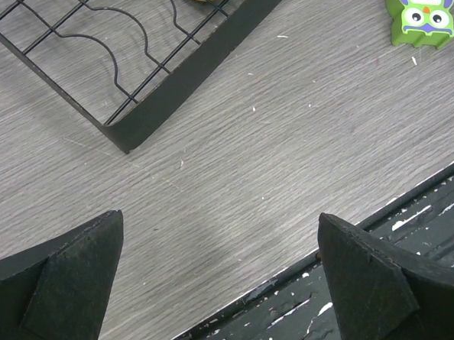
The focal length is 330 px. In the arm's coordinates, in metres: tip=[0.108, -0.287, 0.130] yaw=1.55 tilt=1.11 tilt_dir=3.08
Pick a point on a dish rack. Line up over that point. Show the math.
Dish rack: pixel (144, 102)
Going straight down, the gripper lands at: (209, 240)
Error right in the image ≈ -0.045 m
Error up in the image ≈ 0.079 m
Image right, in the arm's axes = (cos(yaw), sin(yaw)) = (cos(1.55), sin(1.55)) = (0.021, 1.000)
Image up, in the arm's axes = (-sin(yaw), cos(yaw)) = (-1.000, 0.021)
Move = error right × image right + error up × image up = -0.045 × (0.021, 1.000) + 0.079 × (-1.000, 0.021) = (-0.080, -0.043) m
Target = tip + move = (0.108, -0.287) + (-0.080, -0.043) = (0.028, -0.330) m
Length of the move = √((-0.080)² + (-0.043)²) = 0.091 m
Lined up to begin with (within 0.02 m)? 0.091 ≥ 0.02, so no
